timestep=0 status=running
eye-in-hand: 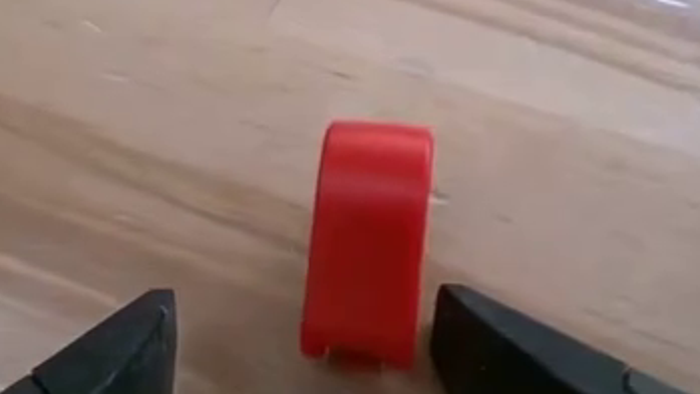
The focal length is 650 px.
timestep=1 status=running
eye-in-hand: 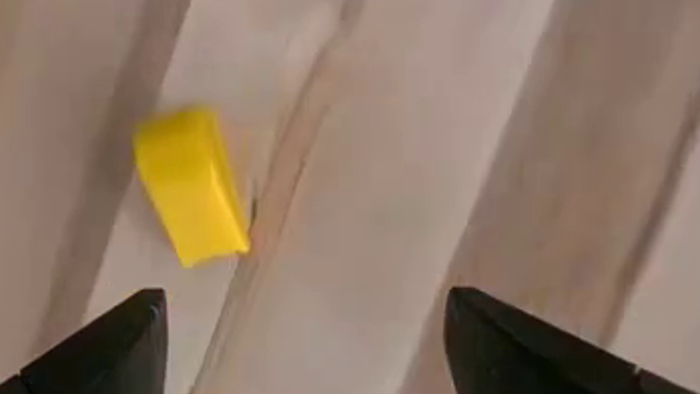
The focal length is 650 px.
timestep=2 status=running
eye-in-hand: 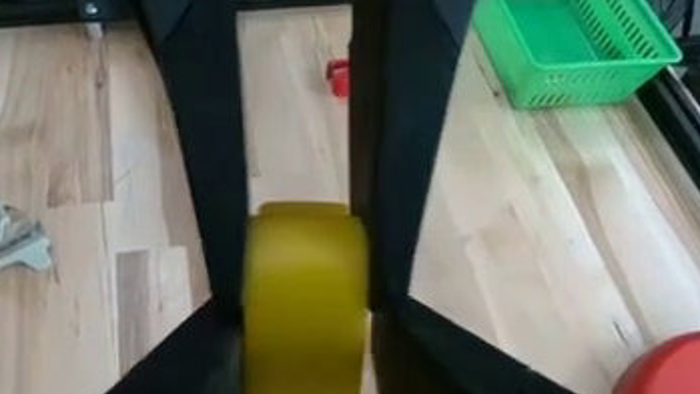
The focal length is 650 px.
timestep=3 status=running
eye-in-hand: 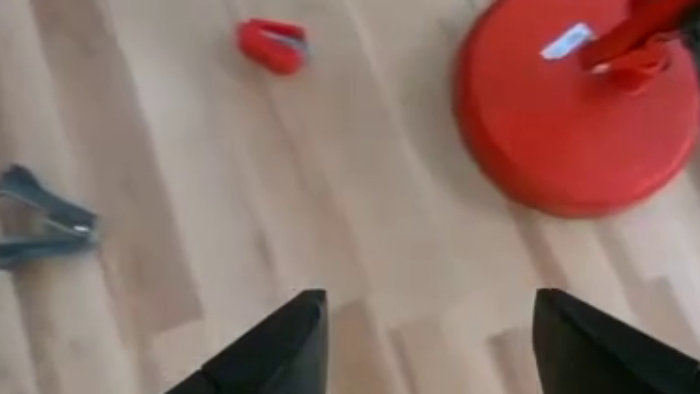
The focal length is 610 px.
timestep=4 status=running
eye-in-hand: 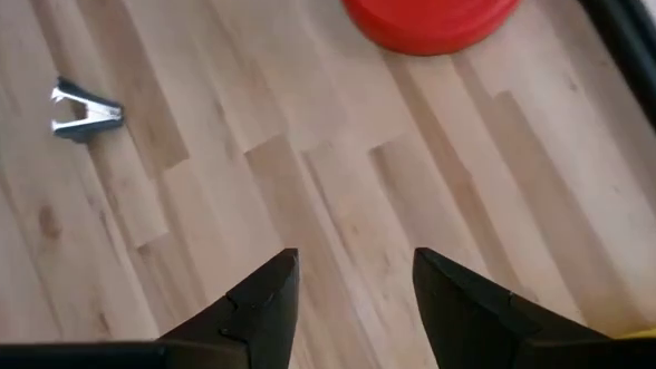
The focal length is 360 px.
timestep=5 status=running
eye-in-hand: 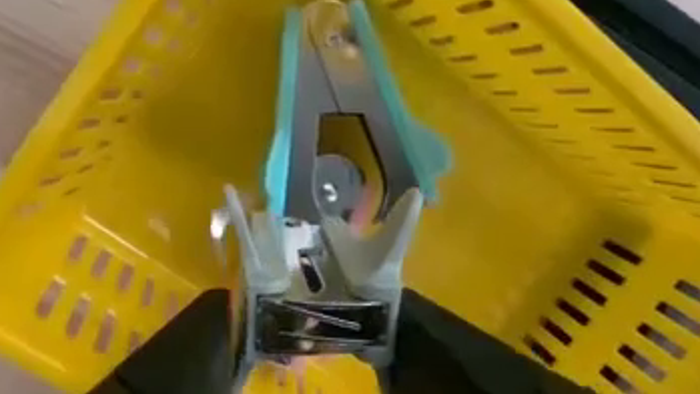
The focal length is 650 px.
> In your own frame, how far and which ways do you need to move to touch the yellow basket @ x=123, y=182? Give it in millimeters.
45 mm to the left / 1 mm up / 66 mm forward.
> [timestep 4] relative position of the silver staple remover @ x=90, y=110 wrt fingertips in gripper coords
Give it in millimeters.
212 mm to the left / 20 mm up / 216 mm forward.
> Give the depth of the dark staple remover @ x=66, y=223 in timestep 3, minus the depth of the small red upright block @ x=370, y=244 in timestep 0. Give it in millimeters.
221 mm.
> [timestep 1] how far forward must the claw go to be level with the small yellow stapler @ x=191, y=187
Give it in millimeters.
56 mm.
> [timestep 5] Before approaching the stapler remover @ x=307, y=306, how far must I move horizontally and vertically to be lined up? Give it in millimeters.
3 mm to the left / 9 mm up.
